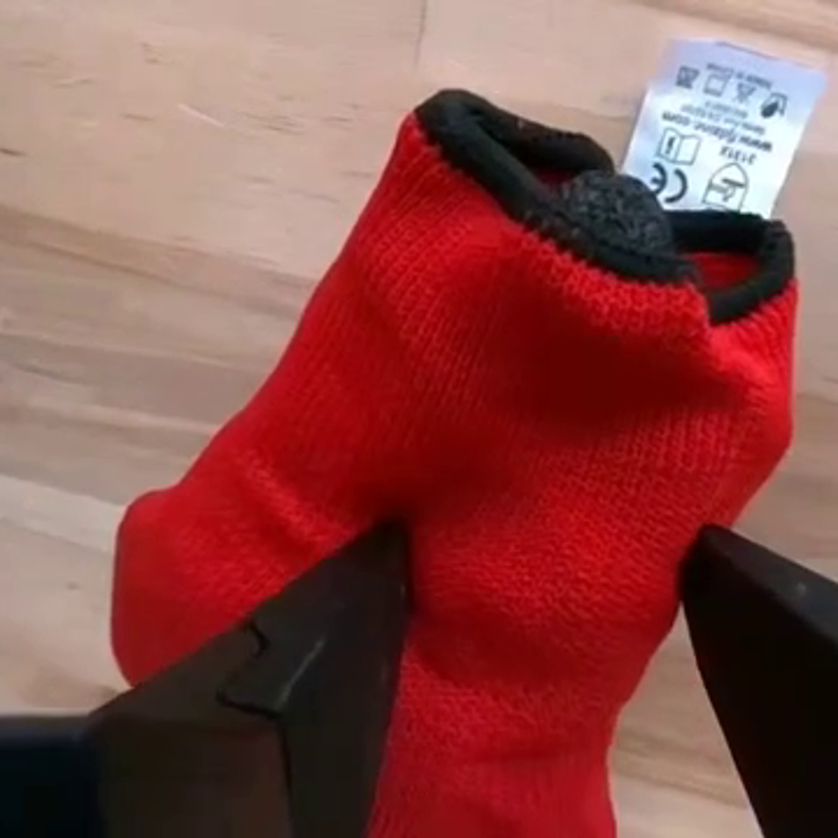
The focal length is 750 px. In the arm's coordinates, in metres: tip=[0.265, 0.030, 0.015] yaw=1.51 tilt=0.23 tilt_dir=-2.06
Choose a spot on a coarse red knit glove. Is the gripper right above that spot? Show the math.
Coarse red knit glove: pixel (524, 396)
Where the gripper would land: (557, 544)
Offset right in the picture: about -0.003 m
Offset up in the picture: about 0.027 m
Picture right, in the arm's axes = (cos(yaw), sin(yaw)) = (cos(1.51), sin(1.51)) = (0.061, 0.998)
Picture up, in the arm's axes = (-sin(yaw), cos(yaw)) = (-0.998, 0.061)
Move = offset right * picture right + offset up * picture up = -0.003 * (0.061, 0.998) + 0.027 * (-0.998, 0.061) = (-0.027, -0.001) m
Target = tip + move = (0.265, 0.030) + (-0.027, -0.001) = (0.238, 0.029) m
Length of the move = sqrt((-0.027)^2 + (-0.001)^2) = 0.027 m
Lined up (within 0.02 m)? 0.027 >= 0.02, so no
